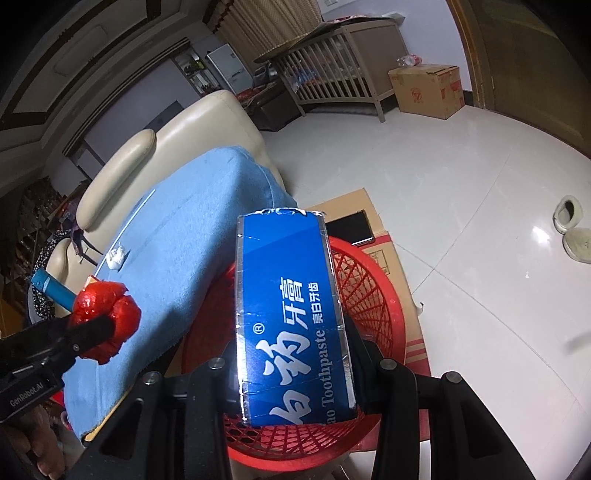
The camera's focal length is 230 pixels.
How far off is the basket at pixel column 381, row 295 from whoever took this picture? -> The depth is 7.3 inches.
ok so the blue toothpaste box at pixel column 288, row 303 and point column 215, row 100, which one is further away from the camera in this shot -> Point column 215, row 100.
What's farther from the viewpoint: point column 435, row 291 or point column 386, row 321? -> Point column 435, row 291 is further.
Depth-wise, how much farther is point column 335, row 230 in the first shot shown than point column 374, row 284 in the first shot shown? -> 8.5 inches farther.
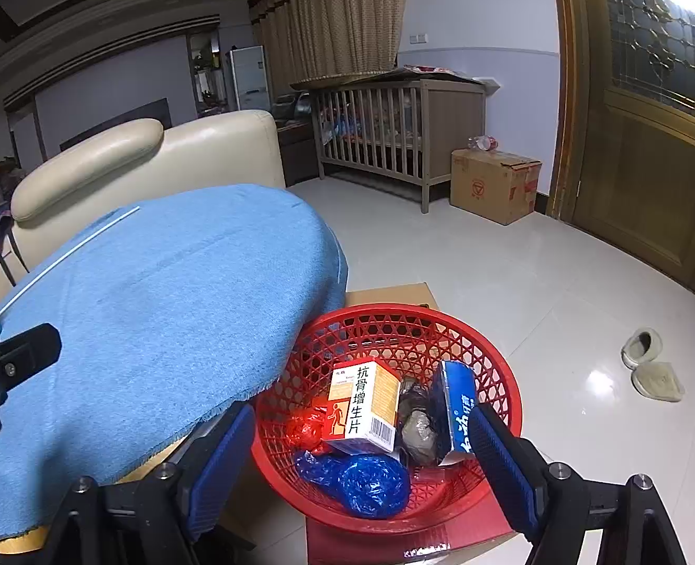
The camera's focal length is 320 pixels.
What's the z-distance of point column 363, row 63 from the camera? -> 100.3 inches.
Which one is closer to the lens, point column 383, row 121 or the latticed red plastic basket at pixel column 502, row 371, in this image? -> The latticed red plastic basket at pixel column 502, row 371 is closer to the camera.
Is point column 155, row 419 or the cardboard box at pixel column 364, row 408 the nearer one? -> Closer: point column 155, row 419
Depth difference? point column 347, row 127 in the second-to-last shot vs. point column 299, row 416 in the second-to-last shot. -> Estimated 62.3 inches.
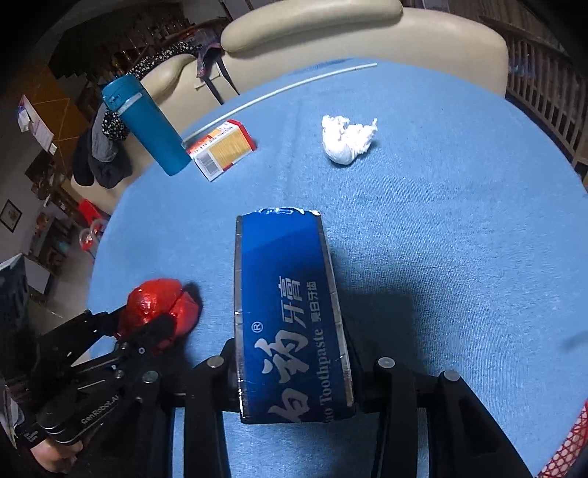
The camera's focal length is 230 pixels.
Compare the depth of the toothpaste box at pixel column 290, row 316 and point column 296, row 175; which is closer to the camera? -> The toothpaste box at pixel column 290, row 316, by the look of it.
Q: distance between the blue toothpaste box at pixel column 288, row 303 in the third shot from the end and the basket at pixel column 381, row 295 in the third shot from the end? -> ~5.0 inches
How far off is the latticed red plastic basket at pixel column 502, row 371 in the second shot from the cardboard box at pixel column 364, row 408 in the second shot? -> I get 5.3 inches.
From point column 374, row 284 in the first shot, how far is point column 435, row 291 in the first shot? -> Looks like 24.3 inches.
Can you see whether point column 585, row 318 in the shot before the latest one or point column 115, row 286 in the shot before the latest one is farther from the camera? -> Point column 585, row 318 in the shot before the latest one is farther.
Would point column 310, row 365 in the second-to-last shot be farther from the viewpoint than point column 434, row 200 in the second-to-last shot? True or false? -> False
